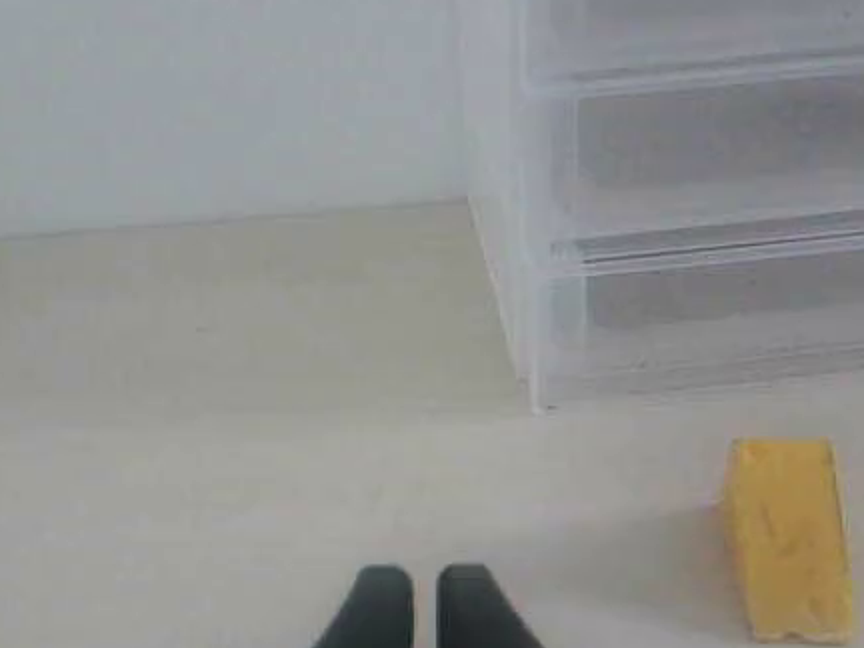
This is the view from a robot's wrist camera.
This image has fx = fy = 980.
Q1. What size is the yellow sponge along its longest edge?
A1. 2.8 inches

Q2. Can you tell how far the yellow sponge is from the camera?
A2. 13.8 inches

